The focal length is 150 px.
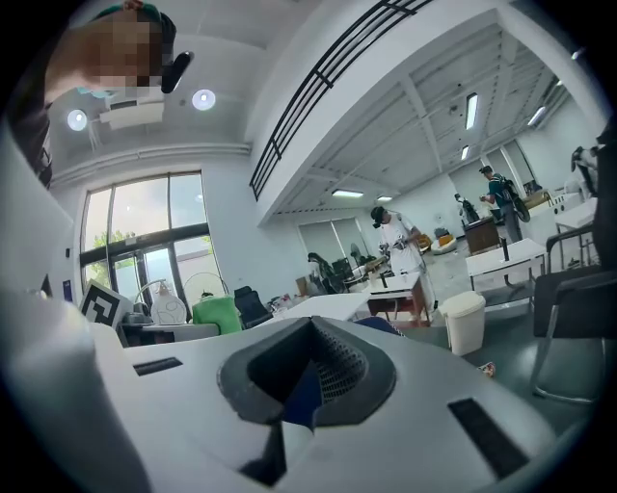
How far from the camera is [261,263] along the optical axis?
3549 mm

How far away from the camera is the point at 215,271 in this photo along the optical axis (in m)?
3.11

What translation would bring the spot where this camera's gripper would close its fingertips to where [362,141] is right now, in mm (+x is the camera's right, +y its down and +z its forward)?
(943, -1885, 2023)

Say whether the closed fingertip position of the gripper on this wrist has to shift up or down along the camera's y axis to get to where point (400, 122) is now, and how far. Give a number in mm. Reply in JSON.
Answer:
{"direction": "up", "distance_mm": 2149}

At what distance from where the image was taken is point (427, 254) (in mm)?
4665

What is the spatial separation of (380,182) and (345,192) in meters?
1.80

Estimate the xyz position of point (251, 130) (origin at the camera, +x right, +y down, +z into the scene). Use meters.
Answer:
(-1.587, -3.220, 3.268)

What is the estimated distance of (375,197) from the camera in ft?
16.76

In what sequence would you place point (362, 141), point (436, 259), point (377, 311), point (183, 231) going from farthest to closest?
point (436, 259) → point (183, 231) → point (362, 141) → point (377, 311)

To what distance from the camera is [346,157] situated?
251.4 cm

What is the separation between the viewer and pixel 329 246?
510.7 centimetres

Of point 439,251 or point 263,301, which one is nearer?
point 263,301

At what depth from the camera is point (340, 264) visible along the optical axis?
14.756ft

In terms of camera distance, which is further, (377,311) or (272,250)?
(272,250)

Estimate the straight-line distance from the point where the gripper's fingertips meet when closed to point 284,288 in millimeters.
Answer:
3778

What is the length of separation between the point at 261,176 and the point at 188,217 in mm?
2136

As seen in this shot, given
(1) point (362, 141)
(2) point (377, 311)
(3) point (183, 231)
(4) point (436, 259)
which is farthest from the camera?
(4) point (436, 259)

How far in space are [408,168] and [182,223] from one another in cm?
642.5

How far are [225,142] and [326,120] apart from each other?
3.50 metres

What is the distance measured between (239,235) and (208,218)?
2.904 ft

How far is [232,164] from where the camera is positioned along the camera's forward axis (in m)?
3.77

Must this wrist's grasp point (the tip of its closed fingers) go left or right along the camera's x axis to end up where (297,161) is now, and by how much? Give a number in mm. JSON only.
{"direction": "left", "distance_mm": 157}

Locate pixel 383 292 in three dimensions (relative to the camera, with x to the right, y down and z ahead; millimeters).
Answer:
(829, 513, 1467)

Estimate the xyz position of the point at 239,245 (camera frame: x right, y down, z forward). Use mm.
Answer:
(-1682, -22, 3372)

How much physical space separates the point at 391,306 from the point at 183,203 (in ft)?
16.04

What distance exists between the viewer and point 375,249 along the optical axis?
5581mm
